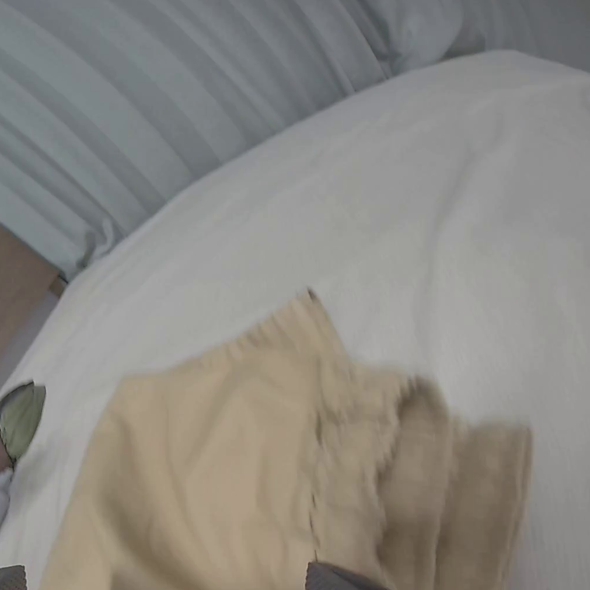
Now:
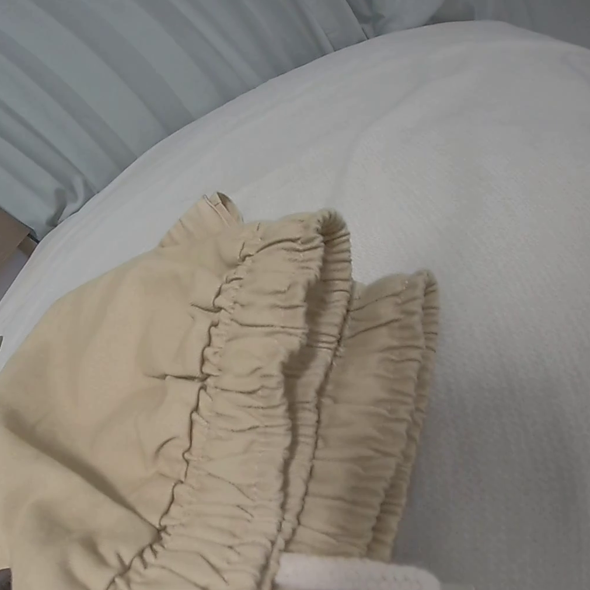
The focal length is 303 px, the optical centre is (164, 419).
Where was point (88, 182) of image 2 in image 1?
[117, 225]
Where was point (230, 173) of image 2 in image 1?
[294, 249]
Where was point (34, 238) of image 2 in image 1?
[64, 279]
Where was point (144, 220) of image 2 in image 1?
[202, 286]
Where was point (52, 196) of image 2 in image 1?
[82, 238]
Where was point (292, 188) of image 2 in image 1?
[376, 288]
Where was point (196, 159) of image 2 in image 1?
[244, 219]
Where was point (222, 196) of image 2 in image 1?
[312, 296]
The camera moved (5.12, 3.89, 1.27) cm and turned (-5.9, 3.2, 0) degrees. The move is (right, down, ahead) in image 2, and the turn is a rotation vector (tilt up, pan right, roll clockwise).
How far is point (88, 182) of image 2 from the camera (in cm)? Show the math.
Same point in image 1: (117, 225)
Lens distortion: too large to triangulate
Estimated depth: about 100.9 cm
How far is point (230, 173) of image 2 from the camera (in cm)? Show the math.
Same point in image 1: (294, 249)
Lens distortion: too large to triangulate
Estimated depth: about 23.3 cm
